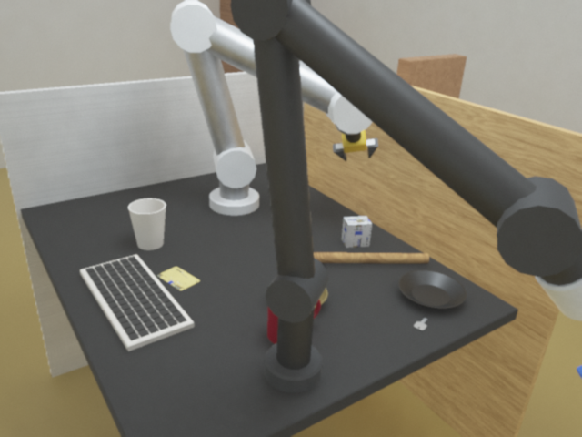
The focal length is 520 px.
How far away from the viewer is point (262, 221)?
1426 millimetres

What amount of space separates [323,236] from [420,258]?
0.261 metres

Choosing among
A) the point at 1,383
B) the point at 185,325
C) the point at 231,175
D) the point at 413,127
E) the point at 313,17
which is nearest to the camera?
the point at 413,127

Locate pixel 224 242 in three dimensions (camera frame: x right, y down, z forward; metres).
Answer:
(-0.169, 0.061, 1.313)

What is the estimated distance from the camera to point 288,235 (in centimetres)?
76.0

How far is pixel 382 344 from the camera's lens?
98.8cm

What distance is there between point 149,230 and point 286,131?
0.645 m

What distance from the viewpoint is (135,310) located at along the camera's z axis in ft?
3.348

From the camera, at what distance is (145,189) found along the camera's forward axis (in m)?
1.583

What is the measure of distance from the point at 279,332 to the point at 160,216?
51.5 cm

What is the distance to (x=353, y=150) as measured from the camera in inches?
56.39

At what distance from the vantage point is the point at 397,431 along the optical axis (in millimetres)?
1560

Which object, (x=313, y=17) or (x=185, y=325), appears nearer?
(x=313, y=17)

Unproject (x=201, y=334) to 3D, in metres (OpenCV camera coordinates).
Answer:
(-0.171, 0.221, 0.991)

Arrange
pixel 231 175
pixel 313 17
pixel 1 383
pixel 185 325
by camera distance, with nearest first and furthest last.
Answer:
pixel 313 17
pixel 185 325
pixel 231 175
pixel 1 383

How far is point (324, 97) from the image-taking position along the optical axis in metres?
1.246

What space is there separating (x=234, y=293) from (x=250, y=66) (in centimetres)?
54.5

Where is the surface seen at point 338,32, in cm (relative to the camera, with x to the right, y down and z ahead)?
(5.6, -21.8, 60.9)

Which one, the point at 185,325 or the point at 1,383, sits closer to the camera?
the point at 185,325

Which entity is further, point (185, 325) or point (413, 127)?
point (185, 325)

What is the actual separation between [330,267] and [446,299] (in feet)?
0.890

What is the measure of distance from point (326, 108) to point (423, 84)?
3.935 ft

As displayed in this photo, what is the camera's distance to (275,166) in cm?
72.2
